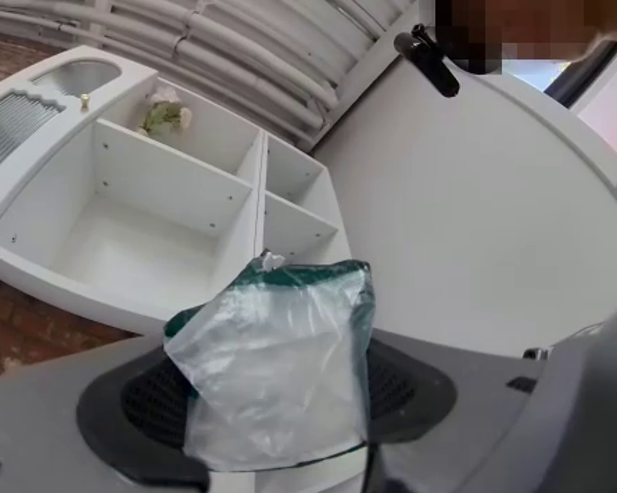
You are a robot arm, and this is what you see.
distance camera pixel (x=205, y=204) 49.6 cm
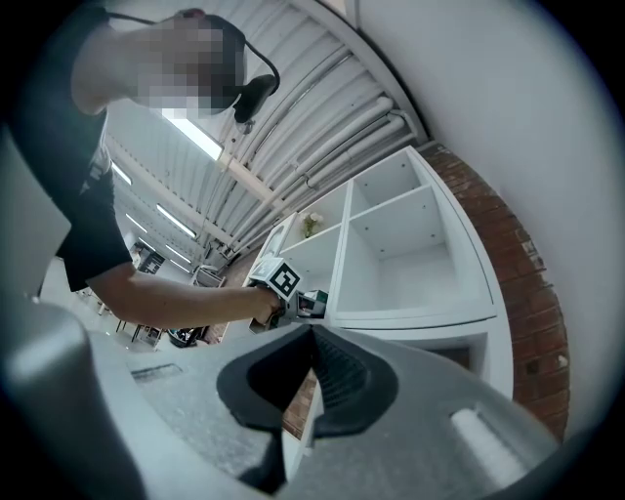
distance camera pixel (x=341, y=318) 28.6 cm
